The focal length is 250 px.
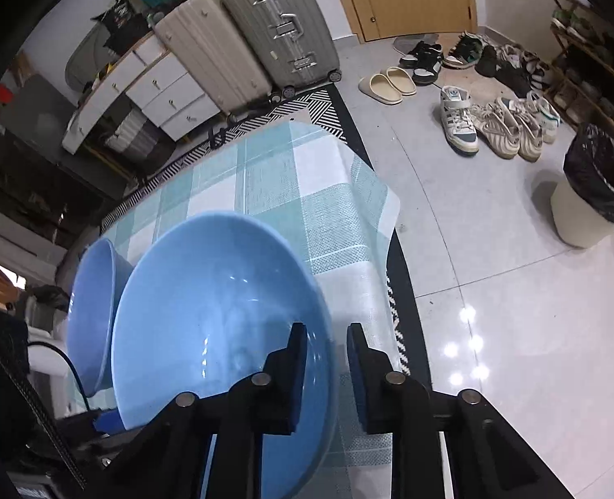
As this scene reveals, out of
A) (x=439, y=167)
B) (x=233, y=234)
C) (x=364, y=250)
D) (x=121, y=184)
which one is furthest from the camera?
(x=121, y=184)

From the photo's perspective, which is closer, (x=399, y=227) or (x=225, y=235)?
(x=225, y=235)

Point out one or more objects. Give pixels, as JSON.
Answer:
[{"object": "bin", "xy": [594, 195]}]

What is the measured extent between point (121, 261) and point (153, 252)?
0.283ft

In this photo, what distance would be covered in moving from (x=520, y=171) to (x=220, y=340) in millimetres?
904

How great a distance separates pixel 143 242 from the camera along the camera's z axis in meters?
0.315

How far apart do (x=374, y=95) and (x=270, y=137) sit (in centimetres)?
85.7

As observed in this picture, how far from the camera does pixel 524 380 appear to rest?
373 millimetres

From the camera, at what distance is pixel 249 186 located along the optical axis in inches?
10.31

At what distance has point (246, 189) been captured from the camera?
262 millimetres

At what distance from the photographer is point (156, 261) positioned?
15.0cm

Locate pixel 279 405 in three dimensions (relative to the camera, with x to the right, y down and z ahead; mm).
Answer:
(-9, 45, 62)

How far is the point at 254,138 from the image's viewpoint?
0.297 metres

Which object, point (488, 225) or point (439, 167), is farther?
point (439, 167)

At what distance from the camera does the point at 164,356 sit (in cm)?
16.0

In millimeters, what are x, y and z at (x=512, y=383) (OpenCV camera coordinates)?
(493, 314, 386)

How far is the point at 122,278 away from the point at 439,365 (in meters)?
0.613

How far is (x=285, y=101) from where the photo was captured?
1118 millimetres
